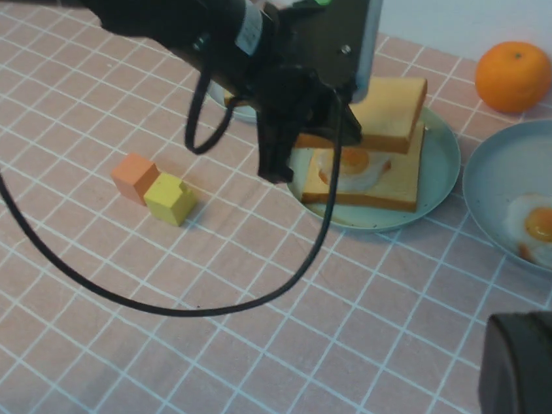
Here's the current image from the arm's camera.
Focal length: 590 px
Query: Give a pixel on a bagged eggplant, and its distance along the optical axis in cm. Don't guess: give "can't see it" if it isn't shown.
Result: can't see it
Query: Find a fried egg and give the pixel. Don't guess: give "can't see it" if it isn't shown.
Result: (352,165)
Query: Am I right that the mint-green plate at (441,165) is closer to the camera than the spot at pixel (51,61), or not? Don't guess: give "can't see it" if it isn't shown.
Result: yep
